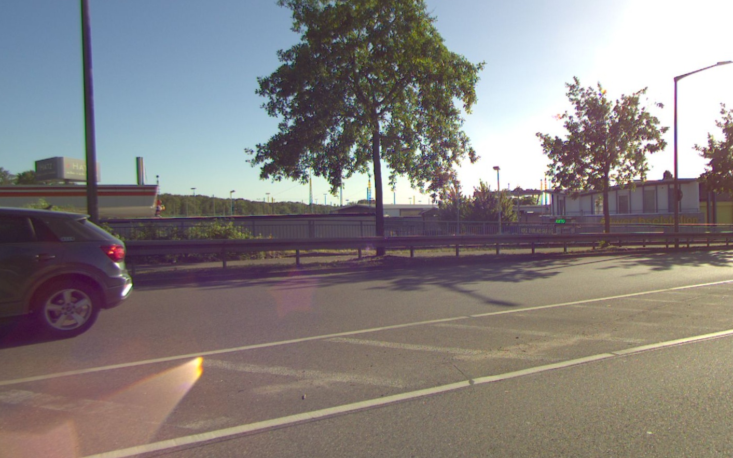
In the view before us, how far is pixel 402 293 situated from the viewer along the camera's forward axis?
31.9 feet

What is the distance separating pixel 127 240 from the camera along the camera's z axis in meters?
6.86

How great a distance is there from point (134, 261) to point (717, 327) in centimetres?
805

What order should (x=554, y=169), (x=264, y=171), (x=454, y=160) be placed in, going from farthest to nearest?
(x=554, y=169) > (x=454, y=160) > (x=264, y=171)

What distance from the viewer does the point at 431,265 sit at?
14685 millimetres

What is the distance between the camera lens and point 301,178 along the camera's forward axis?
17550mm

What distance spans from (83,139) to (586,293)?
10.7 m

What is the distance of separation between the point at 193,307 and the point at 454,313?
3.79 m

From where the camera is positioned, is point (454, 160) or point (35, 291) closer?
point (35, 291)

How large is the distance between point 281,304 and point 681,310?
22.2 ft

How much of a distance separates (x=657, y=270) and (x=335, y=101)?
33.6 feet

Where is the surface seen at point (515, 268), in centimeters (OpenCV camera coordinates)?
(427, 108, 1432)

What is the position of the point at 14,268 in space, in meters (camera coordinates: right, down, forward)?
(-3.98, 0.43, 6.13)

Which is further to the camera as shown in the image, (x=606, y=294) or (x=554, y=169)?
(x=554, y=169)

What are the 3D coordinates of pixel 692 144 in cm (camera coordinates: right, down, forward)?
(1997, -496, 2973)

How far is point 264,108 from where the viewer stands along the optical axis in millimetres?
16706

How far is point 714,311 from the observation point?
8.14m

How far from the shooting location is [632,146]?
22.1m

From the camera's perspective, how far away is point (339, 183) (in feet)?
59.5

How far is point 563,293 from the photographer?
10044mm

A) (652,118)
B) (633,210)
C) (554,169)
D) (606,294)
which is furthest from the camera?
(633,210)

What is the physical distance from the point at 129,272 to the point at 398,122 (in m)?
11.9

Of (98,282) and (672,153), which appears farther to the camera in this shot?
(672,153)
